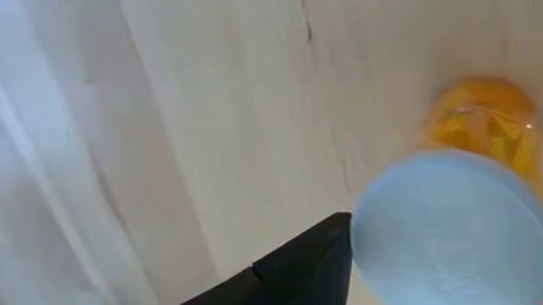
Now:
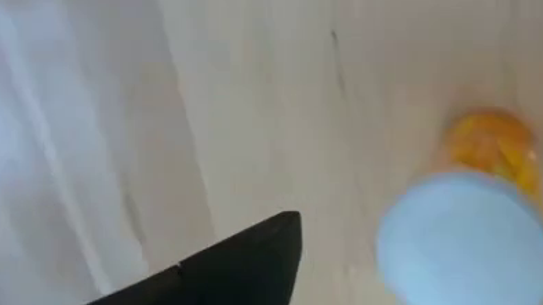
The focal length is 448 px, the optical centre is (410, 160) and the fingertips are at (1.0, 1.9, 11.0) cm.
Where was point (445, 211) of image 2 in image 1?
[429, 198]
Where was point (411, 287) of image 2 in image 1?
[393, 283]
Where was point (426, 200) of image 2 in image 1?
[408, 184]
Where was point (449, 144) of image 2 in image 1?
[439, 116]
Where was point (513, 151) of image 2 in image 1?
[509, 122]
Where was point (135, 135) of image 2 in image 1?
[103, 112]
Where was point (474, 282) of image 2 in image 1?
[465, 277]
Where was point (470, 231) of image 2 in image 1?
[457, 216]
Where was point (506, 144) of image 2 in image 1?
[501, 114]
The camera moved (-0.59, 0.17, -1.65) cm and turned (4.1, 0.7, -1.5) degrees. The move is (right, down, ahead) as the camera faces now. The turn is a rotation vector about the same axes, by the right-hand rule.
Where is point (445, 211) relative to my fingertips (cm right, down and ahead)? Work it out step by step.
In image 1: (429, 198)
Lens distortion: small
Without the rotation = (429, 198) rotated by (-4.1, -0.7, 1.5) degrees = (422, 231)
Disparity in x = 422 - 445 = -23 px
Pixels from centre = 422 - 410 = 12 px
Depth = (focal length · move right - pixels from centre · move ahead) / disparity = (448 · (-0.59) - 12 · (-1.65)) / (-23) = (-264.32 - (-19.8)) / (-23) = -244.52 / (-23) = 10.6 cm
Right of the camera = (x - centre x) · depth / focal length = (445 - 410) · 10.6 / 448 = 0.8 cm
Down from the camera = (y - centre y) · depth / focal length = (211 - 160) · 10.6 / 448 = 1.2 cm
From the fingertips = (right, down, depth) - fingertips = (0.8, 1.2, 10.6) - (1.0, 1.9, 11.0) = (-0.2, -0.7, -0.4) cm
Would closing now pinch that exact spot? yes
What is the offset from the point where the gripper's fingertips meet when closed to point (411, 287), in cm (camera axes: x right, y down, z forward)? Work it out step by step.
In image 1: (393, 283)
Lens distortion: small
Without the rotation = (393, 283) rotated by (-4.1, -0.7, 1.5) degrees = (383, 318)
Disparity in y = 318 - 287 = 31 px
Pixels from centre = 318 - 160 = 158 px
Depth = (focal length · move down - pixels from centre · move ahead) / disparity = (448 · 0.17 - 158 · (-1.65)) / 31 = (76.16 - (-260.7)) / 31 = 336.86 / 31 = 10.9 cm
Right of the camera = (x - centre x) · depth / focal length = (411 - 410) · 10.9 / 448 = 0.0 cm
Down from the camera = (y - centre y) · depth / focal length = (287 - 160) · 10.9 / 448 = 3.1 cm
From the fingertips = (right, down, depth) - fingertips = (0.0, 3.1, 10.9) - (1.0, 1.9, 11.0) = (-1.0, 1.2, -0.1) cm
Would closing now pinch that exact spot? maybe
